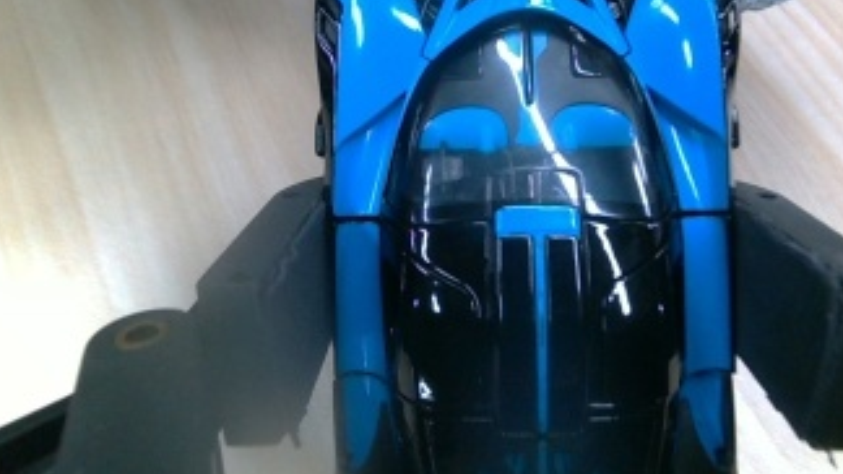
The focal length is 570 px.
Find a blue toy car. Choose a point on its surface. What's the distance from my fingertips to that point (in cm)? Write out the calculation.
Where the fingertips would meet: at (514, 225), depth ≈ 11.2 cm
Blue toy car: at (526, 19), depth ≈ 7.9 cm
Forward = object depth - fingertip depth = 7.9 - 11.2 = -3.3 cm
Right of the fingertips ≈ -0.1 cm
Down from the fingertips ≈ -3.1 cm
Distance = √(forward² + right² + down²) = √((-3.3)² + (-0.1)² + (-3.1)²) = 4.5 cm
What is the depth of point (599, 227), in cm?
7.3
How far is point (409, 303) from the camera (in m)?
0.075
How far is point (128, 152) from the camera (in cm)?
15.8
